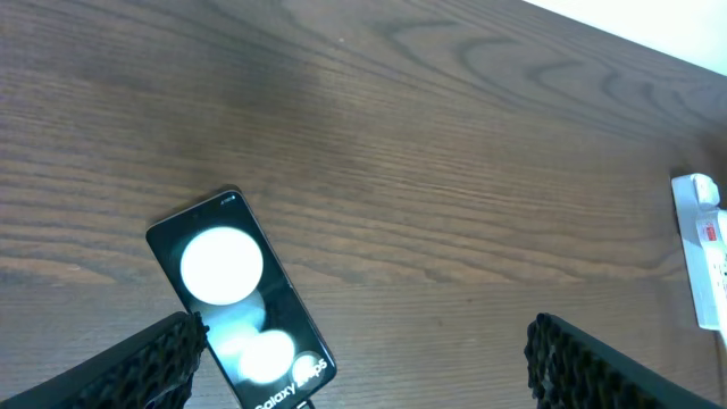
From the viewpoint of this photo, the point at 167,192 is 0.267 metres away.
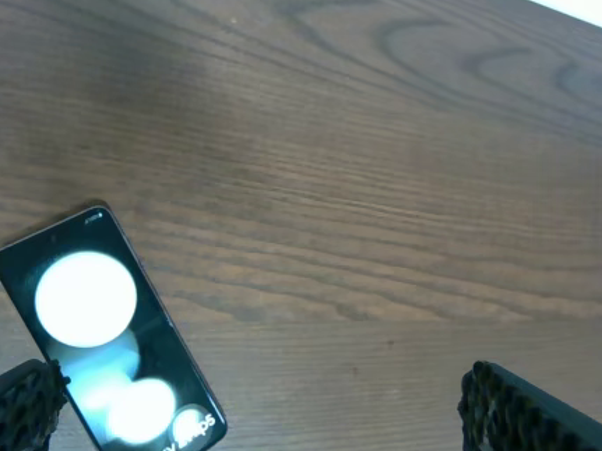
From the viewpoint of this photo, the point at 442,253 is 0.396 metres away.
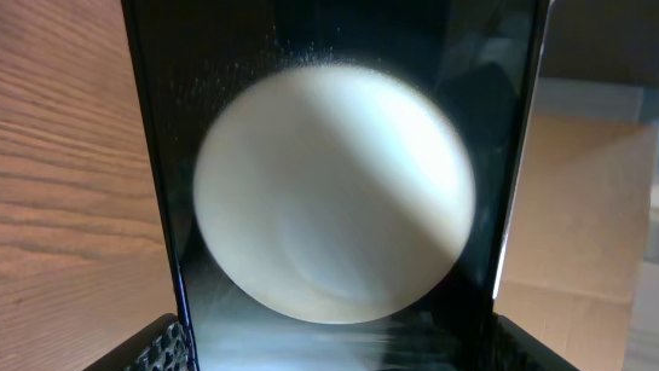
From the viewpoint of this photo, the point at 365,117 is 0.074 metres away.
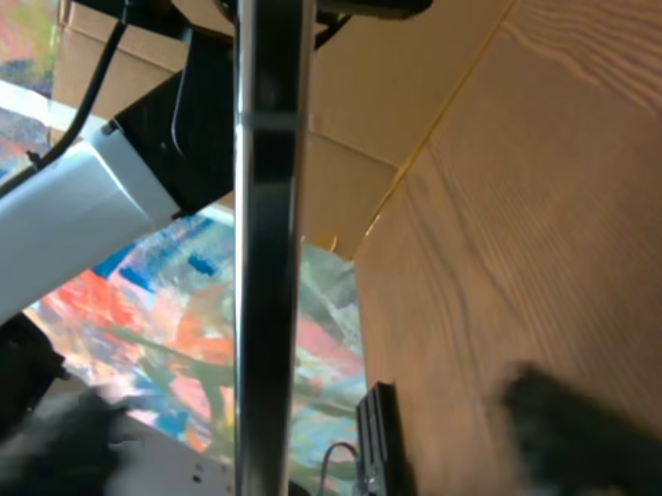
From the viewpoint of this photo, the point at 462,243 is 0.538 metres away.
